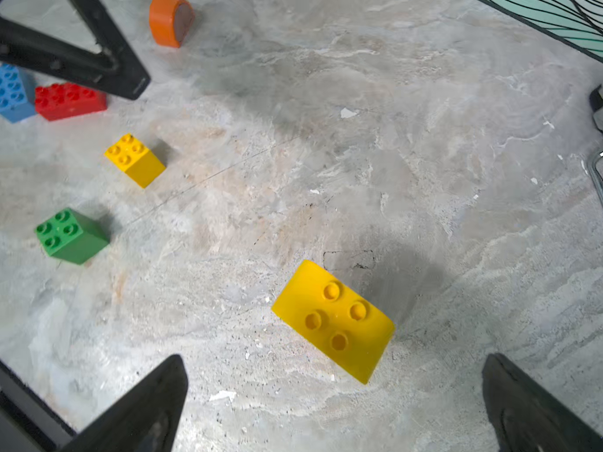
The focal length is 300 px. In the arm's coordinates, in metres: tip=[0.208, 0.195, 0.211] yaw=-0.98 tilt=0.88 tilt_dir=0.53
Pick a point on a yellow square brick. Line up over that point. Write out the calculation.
Yellow square brick: pixel (319, 306)
Where the gripper would land: (324, 362)
Error right in the image ~ -0.004 m
Error up in the image ~ 0.025 m
Image right, in the arm's axes = (cos(yaw), sin(yaw)) = (cos(-0.98), sin(-0.98)) = (0.557, -0.830)
Image up, in the arm's axes = (-sin(yaw), cos(yaw)) = (0.830, 0.557)
Move = error right * image right + error up * image up = -0.004 * (0.557, -0.830) + 0.025 * (0.830, 0.557) = (0.019, 0.017) m
Goal = tip + move = (0.208, 0.195) + (0.019, 0.017) = (0.227, 0.212) m
Length of the move = sqrt(0.019**2 + 0.017**2) = 0.025 m
Lined up before the move (within 0.02 m)? 0.025 >= 0.02, so no
